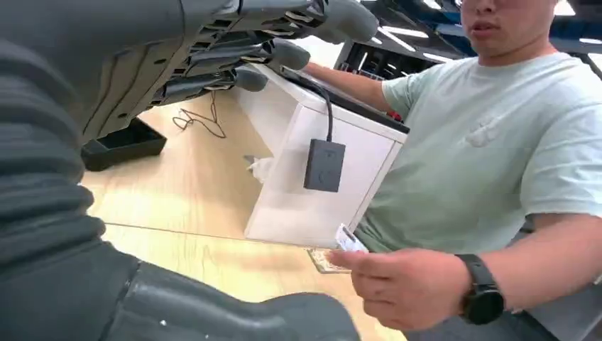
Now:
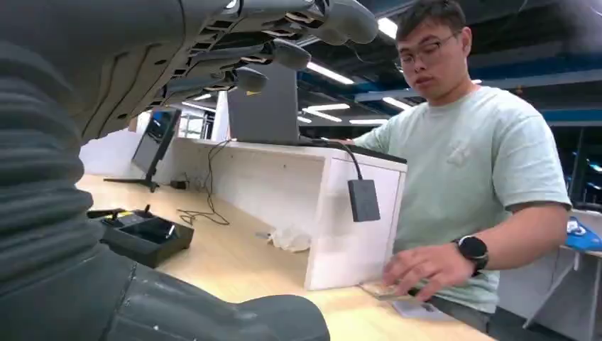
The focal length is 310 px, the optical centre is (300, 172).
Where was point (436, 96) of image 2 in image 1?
[494, 53]
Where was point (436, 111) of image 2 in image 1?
[483, 73]
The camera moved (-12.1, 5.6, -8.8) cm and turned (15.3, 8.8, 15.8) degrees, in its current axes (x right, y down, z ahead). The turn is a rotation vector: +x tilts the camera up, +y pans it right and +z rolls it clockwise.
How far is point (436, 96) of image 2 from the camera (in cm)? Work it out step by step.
Same point in image 1: (494, 53)
Lens distortion: small
Corrected for the turn = (494, 53) rotated by (-15.3, -8.8, -15.8) degrees = (399, 110)
Shift in x = 399 - 436 = -37 px
Pixels from centre = 399 - 300 = 99 px
Depth = (focal length × move right - pixels from centre × move ahead) / shift = (310 × (-12.1) - 99 × (-8.8)) / (-37) = (-3751 - (-871.2)) / (-37) = -2879.8 / (-37) = 77.8 cm
